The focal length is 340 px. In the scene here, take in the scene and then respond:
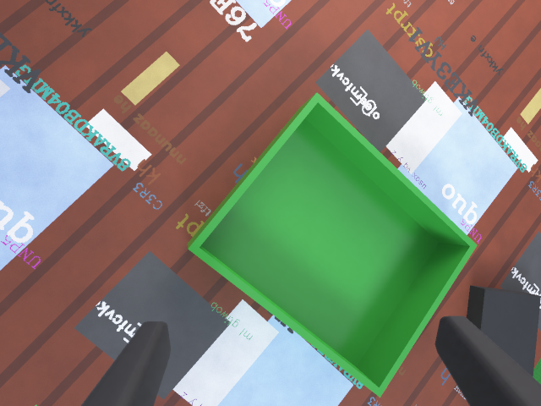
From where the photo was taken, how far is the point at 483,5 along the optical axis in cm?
43.0

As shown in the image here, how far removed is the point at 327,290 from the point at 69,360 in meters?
0.25

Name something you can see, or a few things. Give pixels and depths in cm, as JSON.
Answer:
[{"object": "box", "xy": [507, 320], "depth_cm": 39.9}, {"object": "tray", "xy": [336, 244], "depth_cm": 37.0}]

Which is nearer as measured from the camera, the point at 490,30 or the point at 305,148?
the point at 305,148

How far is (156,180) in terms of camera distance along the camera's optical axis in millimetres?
328

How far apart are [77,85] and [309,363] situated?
356 millimetres

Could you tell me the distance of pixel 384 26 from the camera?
1.293 ft

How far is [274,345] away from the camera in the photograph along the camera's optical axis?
0.35 m

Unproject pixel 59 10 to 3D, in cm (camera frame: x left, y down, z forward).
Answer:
(19.2, -17.5, 31.1)

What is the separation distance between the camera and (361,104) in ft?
1.26

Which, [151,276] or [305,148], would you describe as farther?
[305,148]

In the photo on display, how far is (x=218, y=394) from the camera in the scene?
33.8 centimetres

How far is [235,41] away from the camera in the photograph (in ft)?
1.15

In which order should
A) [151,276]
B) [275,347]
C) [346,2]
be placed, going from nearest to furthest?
1. [151,276]
2. [275,347]
3. [346,2]

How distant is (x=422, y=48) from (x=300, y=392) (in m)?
0.41

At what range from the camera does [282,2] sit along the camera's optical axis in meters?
0.36

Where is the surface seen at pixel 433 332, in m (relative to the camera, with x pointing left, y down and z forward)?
(-0.190, 0.152, 0.400)

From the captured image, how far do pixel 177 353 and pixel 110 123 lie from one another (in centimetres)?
22.8
